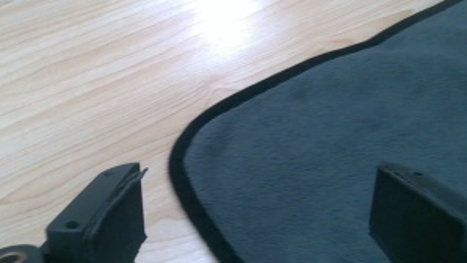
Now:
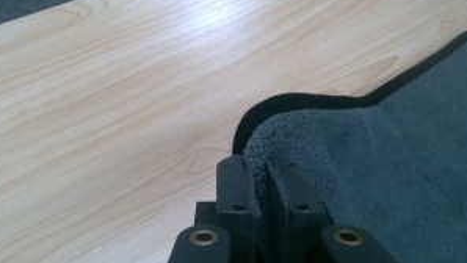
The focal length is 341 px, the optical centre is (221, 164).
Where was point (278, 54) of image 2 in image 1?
[292, 7]
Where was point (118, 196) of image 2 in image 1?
[136, 129]
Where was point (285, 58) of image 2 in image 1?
[300, 11]
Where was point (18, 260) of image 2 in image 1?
[38, 185]
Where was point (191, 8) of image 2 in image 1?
out of view
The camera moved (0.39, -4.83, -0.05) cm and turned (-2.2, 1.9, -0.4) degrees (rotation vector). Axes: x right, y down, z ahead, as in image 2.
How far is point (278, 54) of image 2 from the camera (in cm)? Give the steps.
Match in image 1: (292, 7)
Lens distortion: small
With the camera's turn undone = (292, 7) rotated by (2.2, -1.9, 0.4) degrees = (283, -8)
Shift in y = -8 − 54 = -62 px
Pixels from centre = -8 − 164 = -172 px
Depth = (focal length × move down − pixels from centre × move ahead) ÷ shift = (341 × (-4.83) − (-172) × (-0.05)) ÷ (-62) = (-1647.03 − 8.6) ÷ (-62) = -1655.63 ÷ (-62) = 26.7 cm
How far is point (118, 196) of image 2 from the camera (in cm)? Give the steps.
Match in image 1: (136, 129)
Lens distortion: small
With the camera's turn undone = (136, 129) rotated by (2.2, -1.9, 0.4) degrees = (124, 115)
Shift in y = 115 − 196 = -81 px
Pixels from centre = 115 − 164 = -49 px
Depth = (focal length × move down − pixels from centre × move ahead) ÷ shift = (341 × (-4.83) − (-49) × (-0.05)) ÷ (-81) = (-1647.03 − 2.45) ÷ (-81) = -1649.48 ÷ (-81) = 20.4 cm
